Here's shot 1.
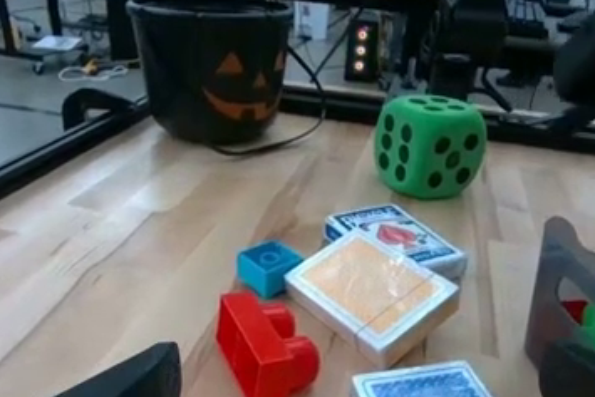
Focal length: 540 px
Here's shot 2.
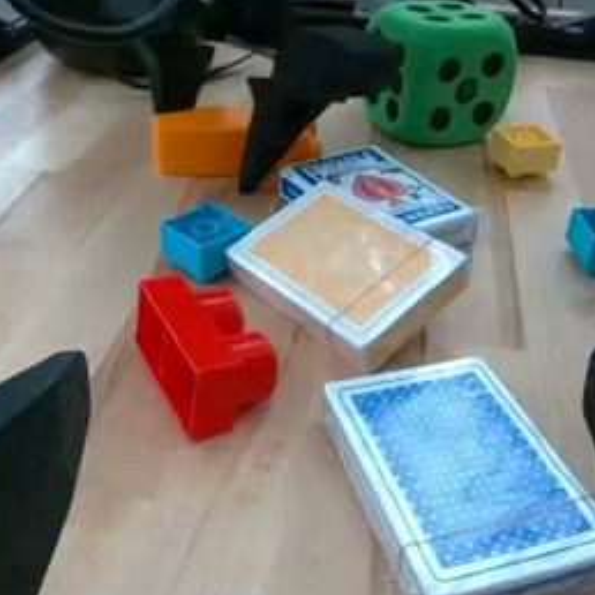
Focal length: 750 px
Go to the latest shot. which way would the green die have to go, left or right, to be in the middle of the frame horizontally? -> left
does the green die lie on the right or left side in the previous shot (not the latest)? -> right
